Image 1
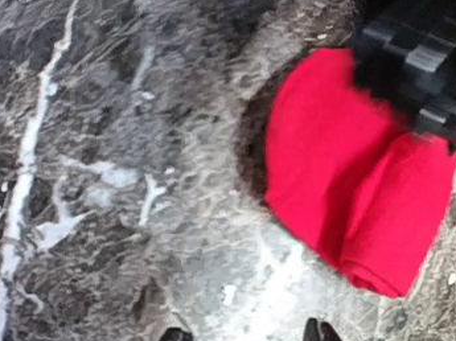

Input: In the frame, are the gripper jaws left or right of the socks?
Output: Left.
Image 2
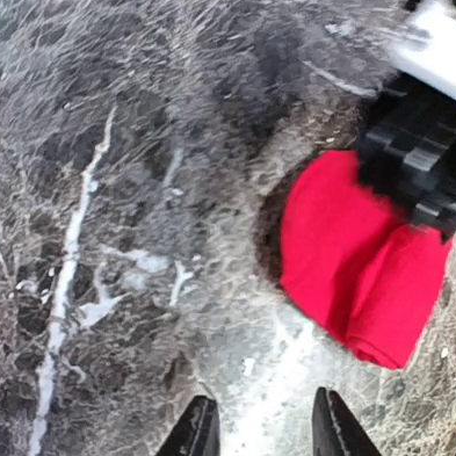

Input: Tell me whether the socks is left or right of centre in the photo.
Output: Right.
